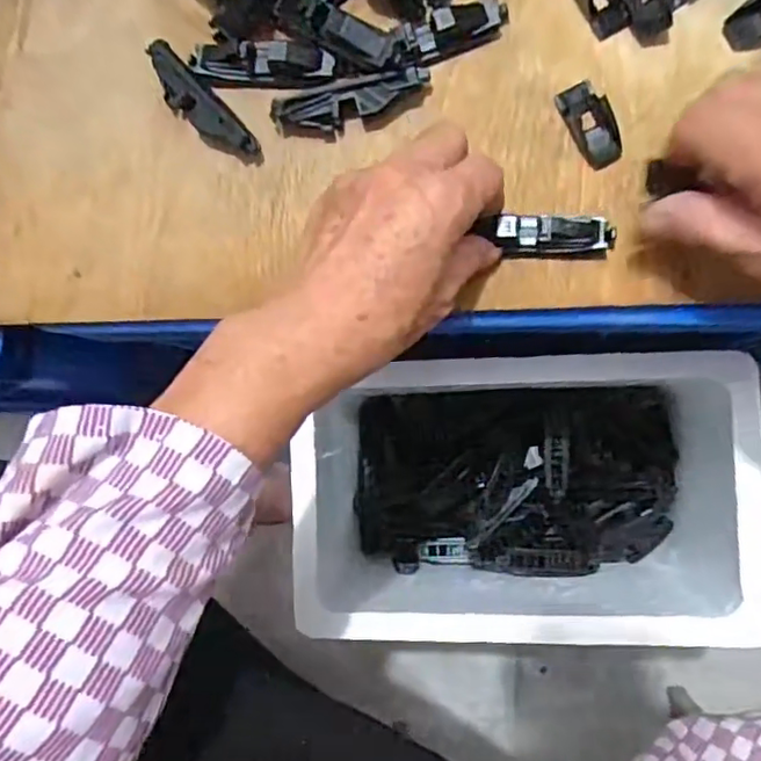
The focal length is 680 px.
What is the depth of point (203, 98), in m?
0.358
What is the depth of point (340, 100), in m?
0.345
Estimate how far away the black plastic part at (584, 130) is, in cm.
33.8
